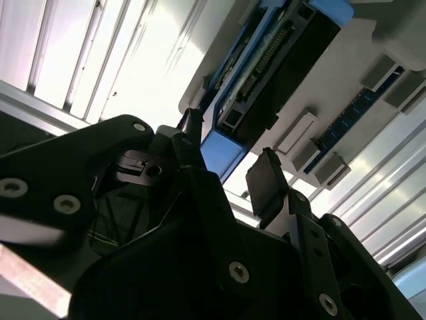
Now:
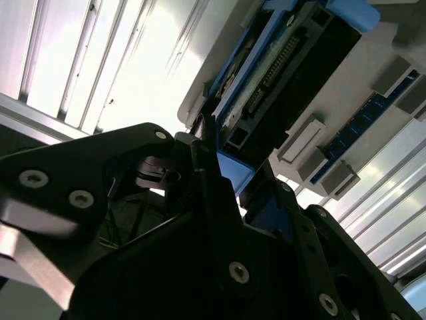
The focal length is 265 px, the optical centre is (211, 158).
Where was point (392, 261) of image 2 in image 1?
[382, 251]
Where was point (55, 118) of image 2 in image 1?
[61, 109]
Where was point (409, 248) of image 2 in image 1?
[398, 238]
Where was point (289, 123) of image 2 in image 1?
[279, 106]
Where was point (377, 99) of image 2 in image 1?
[366, 94]
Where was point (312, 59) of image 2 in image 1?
[298, 49]
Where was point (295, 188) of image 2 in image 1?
[289, 179]
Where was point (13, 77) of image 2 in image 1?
[22, 70]
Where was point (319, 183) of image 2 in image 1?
[312, 174]
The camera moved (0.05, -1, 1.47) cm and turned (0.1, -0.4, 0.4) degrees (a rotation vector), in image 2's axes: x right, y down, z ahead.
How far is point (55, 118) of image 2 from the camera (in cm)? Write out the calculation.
In image 1: (61, 109)
Lens distortion: small
Without the rotation = (61, 109) rotated by (-0.1, 0.4, -0.4) degrees = (63, 111)
Shift in x = 63 - 55 = 8 px, too small to triangulate
Estimated depth ≈ 28.1 cm
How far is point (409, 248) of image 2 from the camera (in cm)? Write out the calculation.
In image 1: (398, 238)
Lens distortion: small
Without the rotation = (398, 238) rotated by (-0.1, 0.4, -0.4) degrees = (401, 238)
Shift in y = 238 - 248 = -10 px
Pixels from centre = 238 - 158 = 80 px
Depth = (focal length × move down - pixels from centre × move ahead) / shift = (265 × (-1) - 80 × 1.47) / (-10) = (-265 - 117.6) / (-10) = -382.6 / (-10) = 38.3 cm
